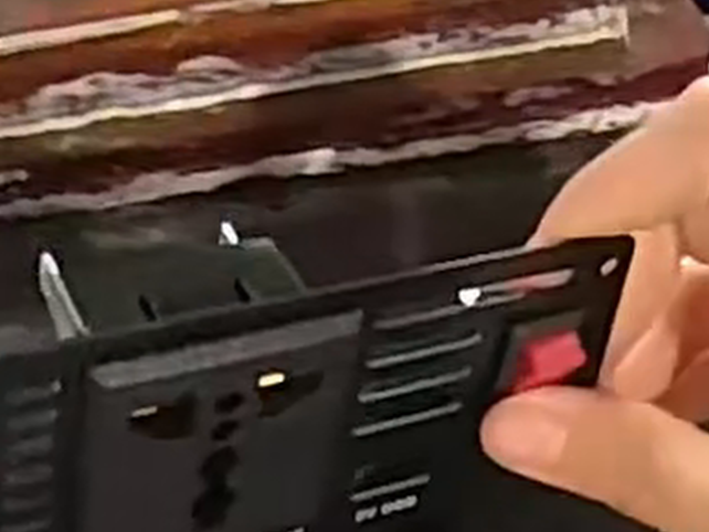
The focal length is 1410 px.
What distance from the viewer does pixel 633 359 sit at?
24.7 cm

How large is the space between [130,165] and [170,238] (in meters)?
0.019

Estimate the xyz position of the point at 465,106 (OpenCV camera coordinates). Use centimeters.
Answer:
(2.5, -3.6, 32.1)

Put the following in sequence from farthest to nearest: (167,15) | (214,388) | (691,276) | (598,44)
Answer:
1. (598,44)
2. (167,15)
3. (691,276)
4. (214,388)

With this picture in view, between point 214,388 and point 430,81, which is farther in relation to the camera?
point 430,81

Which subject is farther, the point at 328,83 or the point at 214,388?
the point at 328,83

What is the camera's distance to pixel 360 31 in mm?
310

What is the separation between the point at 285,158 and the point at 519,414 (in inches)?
4.46

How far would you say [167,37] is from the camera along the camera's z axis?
0.974 ft

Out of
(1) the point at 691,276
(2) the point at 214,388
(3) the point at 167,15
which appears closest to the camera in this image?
(2) the point at 214,388

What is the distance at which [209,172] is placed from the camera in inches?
12.58

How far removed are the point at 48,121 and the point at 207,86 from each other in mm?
35

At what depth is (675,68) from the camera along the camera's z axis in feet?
1.066

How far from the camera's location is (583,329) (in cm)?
22.9

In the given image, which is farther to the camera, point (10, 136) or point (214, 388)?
point (10, 136)

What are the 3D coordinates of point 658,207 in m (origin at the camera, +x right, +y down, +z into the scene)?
(0.046, -0.009, 0.214)

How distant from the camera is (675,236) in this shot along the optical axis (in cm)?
23.7

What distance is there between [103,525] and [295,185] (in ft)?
0.433

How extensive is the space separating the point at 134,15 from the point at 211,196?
1.85 inches

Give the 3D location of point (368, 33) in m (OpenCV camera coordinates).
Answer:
(0.003, -0.052, 0.312)

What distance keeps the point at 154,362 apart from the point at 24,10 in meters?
0.127

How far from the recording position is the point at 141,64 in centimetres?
29.9

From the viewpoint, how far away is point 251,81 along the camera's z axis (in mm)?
313
